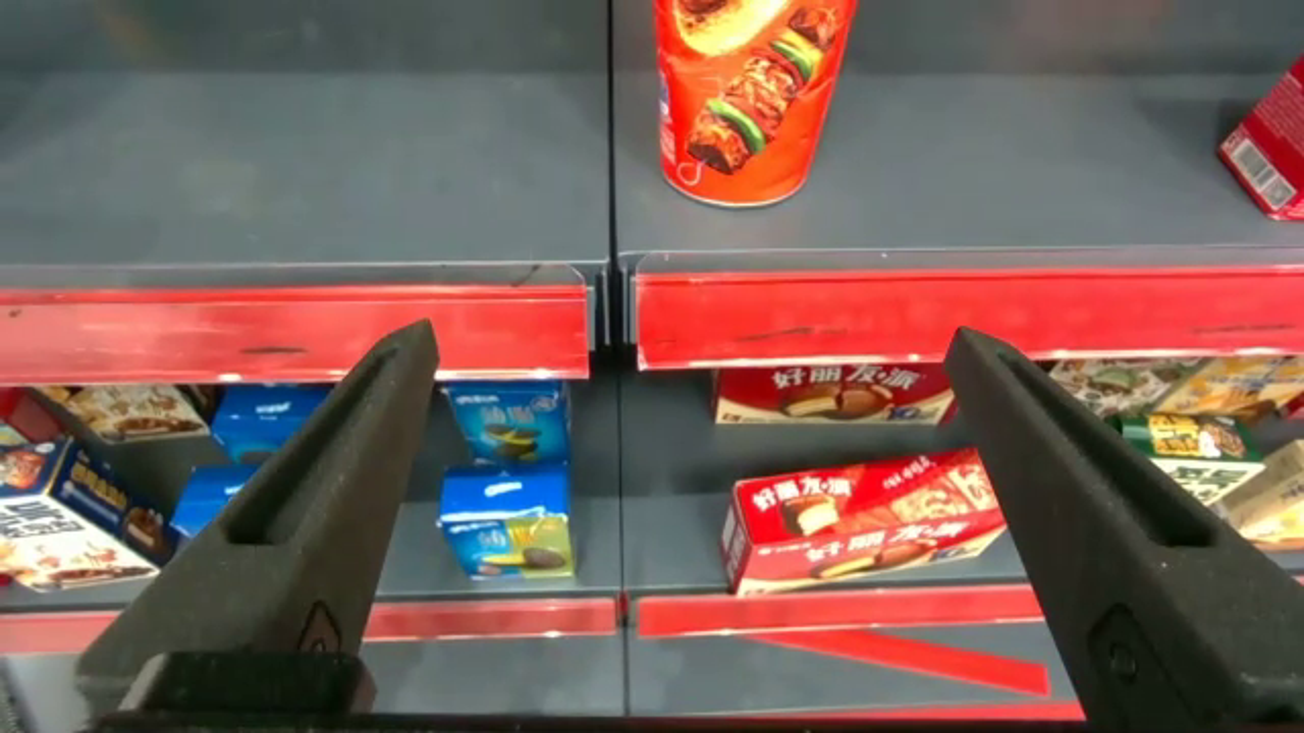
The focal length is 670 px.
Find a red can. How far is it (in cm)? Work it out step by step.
Location: (748, 51)
Edges: (661, 102), (828, 102)
Size in the image = 828 - 661 = 167 px
Actual size ≈ 7.1 cm
Depth = focal length × actual size / size in the image = 670 × 7.1 / 167 = 28.5 cm
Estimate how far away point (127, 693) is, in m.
0.061
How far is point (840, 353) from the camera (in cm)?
29.9
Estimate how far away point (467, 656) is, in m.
0.684
